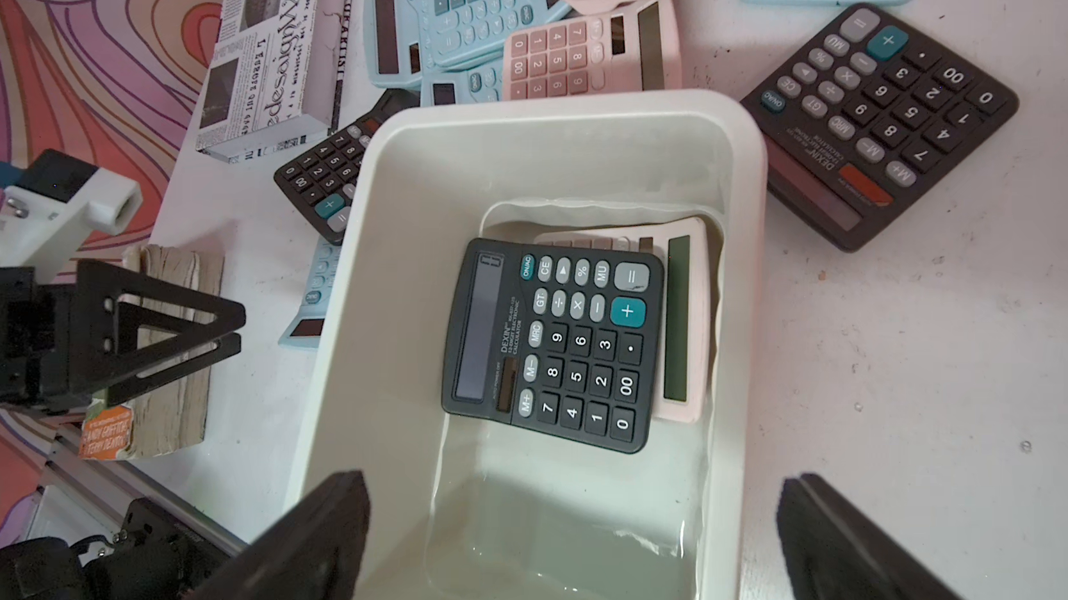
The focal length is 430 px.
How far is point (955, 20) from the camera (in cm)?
28.8
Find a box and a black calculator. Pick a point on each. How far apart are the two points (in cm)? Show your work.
Box: at (266, 93), depth ≈ 47.7 cm
Black calculator: at (557, 312), depth ≈ 29.3 cm
Difference in the image plane ≈ 38.9 cm
Depth difference = 47.7 - 29.3 = 18.4 cm
Distance = sqrt(difference in the image plane^2 + depth difference^2) = sqrt(38.9^2 + 18.4^2) = 43.0 cm
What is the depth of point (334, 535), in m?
0.081
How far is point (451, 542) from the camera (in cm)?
31.5
